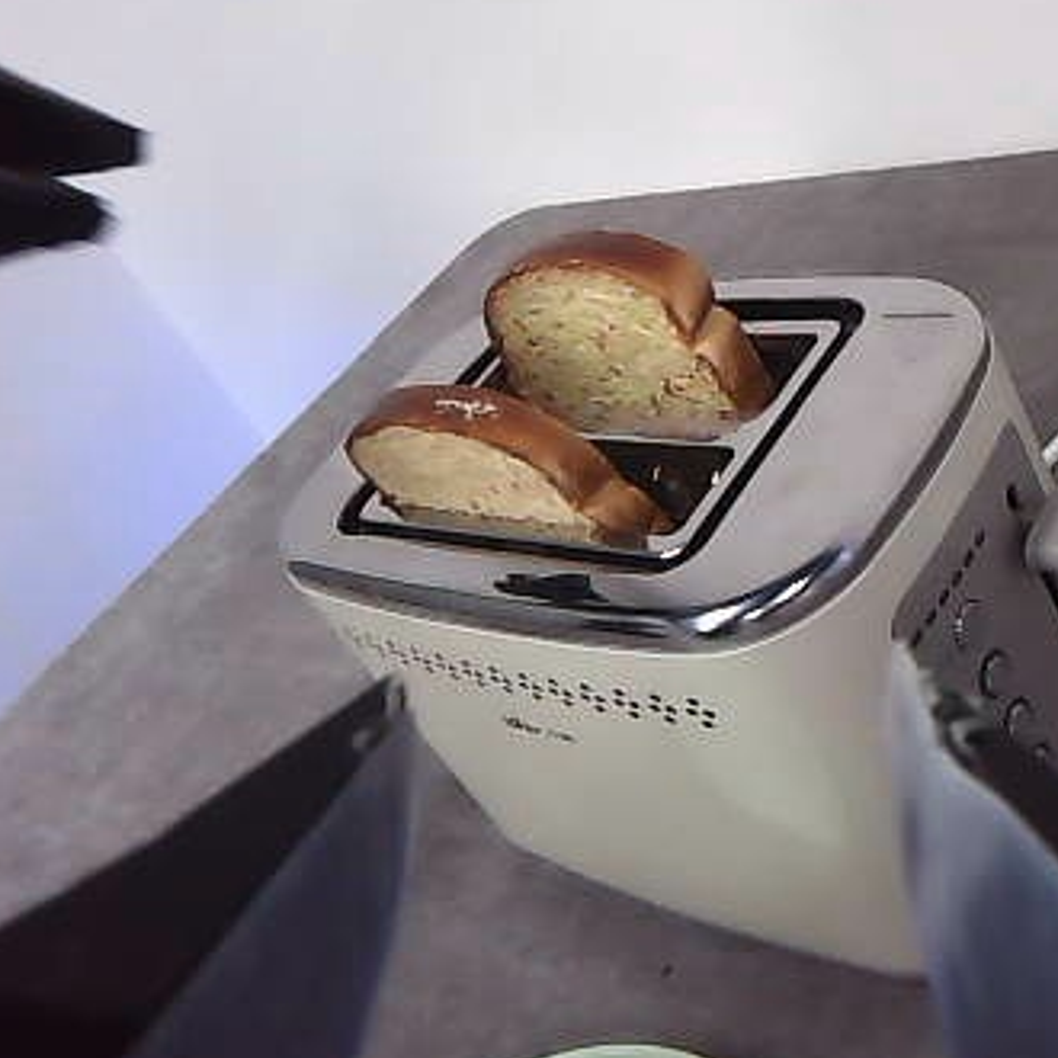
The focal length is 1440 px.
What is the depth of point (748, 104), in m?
0.96
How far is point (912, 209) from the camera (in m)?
0.88
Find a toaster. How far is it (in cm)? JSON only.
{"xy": [658, 710], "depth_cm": 40.5}
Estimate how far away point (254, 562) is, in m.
0.92
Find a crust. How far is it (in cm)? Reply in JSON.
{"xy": [482, 415], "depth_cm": 42.3}
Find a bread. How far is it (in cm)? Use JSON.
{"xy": [610, 328], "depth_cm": 47.5}
